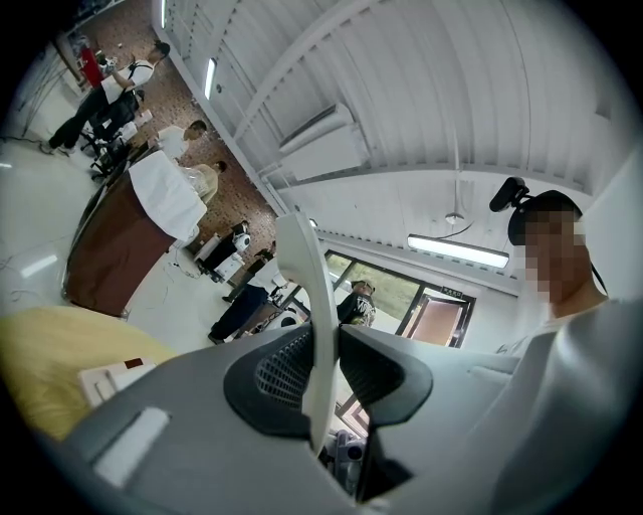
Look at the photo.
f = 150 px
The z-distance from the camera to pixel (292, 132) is 1.88m.
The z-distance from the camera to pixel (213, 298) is 2.28m.
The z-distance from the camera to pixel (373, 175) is 1.78m.
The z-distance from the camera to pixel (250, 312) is 1.54m.
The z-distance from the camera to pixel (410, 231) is 2.28m.
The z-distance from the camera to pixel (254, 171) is 3.65m.
